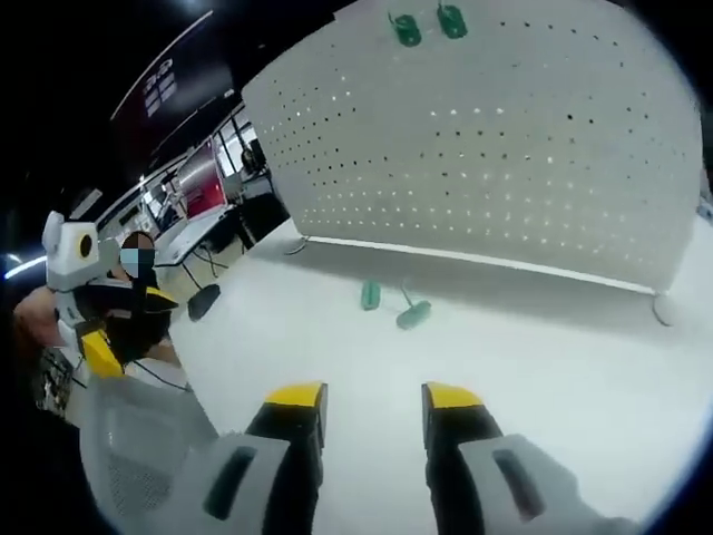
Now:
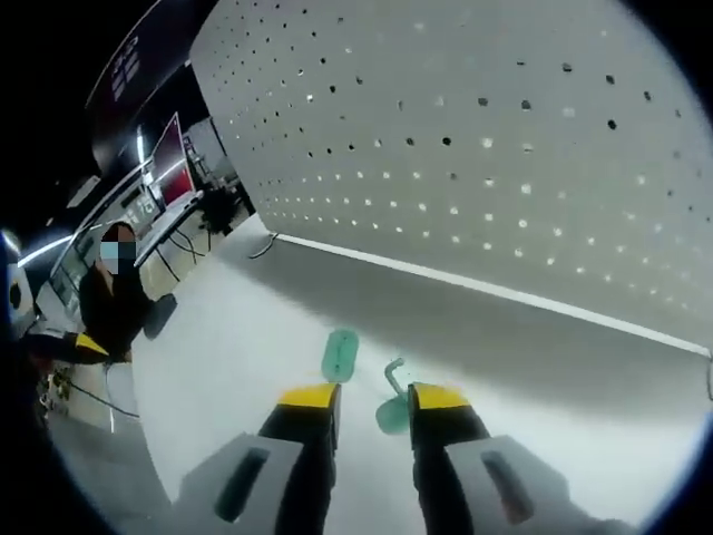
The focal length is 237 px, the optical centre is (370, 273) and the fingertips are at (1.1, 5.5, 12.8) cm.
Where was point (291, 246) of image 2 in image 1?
[322, 245]
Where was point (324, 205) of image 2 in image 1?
[354, 213]
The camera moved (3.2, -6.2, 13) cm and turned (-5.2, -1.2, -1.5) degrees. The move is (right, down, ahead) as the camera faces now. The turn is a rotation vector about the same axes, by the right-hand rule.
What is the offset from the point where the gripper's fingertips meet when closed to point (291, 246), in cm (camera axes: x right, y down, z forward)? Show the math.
Match in image 1: (322, 245)
Lens distortion: too large to triangulate
Depth ≈ 33.7 cm
Right of the camera ≈ -11.8 cm
Down from the camera ≈ -4.0 cm
Offset = (right, down, depth) - fingertips = (-11.8, -4.0, 33.7) - (1.1, 5.5, 12.8) = (-12.9, -9.5, 20.9) cm
Would the fingertips close on that exact spot? no
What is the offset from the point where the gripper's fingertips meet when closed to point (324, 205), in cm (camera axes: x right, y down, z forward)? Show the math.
Match in image 1: (354, 213)
Lens distortion: small
Corrected for the turn = (354, 213) rotated by (5.2, 1.2, 1.5) degrees = (361, 189)
Disparity in x = 361 - 324 = 37 px
Pixels from centre = 361 - 370 = -9 px
Depth = (focal length * move right - pixels from centre * move ahead) / disparity = (237 * 3.2 - (-9) * 13) / 37 = (758.4 - (-117)) / 37 = 875.4 / 37 = 23.7 cm
Right of the camera ≈ -4.8 cm
Down from the camera ≈ -7.1 cm
Offset = (right, down, depth) - fingertips = (-4.8, -7.1, 23.7) - (1.1, 5.5, 12.8) = (-5.9, -12.6, 10.9) cm
Would the fingertips close on that exact spot? no
